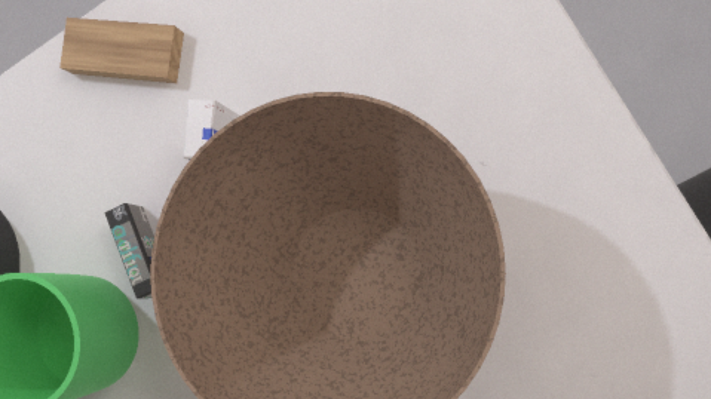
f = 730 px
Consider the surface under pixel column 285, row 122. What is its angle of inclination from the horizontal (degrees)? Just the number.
74

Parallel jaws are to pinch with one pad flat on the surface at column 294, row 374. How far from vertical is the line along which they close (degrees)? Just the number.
58

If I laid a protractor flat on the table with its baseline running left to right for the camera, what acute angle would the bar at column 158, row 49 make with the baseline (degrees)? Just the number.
8

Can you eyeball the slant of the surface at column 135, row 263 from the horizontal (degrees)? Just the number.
1

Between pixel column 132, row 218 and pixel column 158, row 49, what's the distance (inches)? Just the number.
4.2

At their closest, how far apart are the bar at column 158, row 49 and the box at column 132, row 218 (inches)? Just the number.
3.2

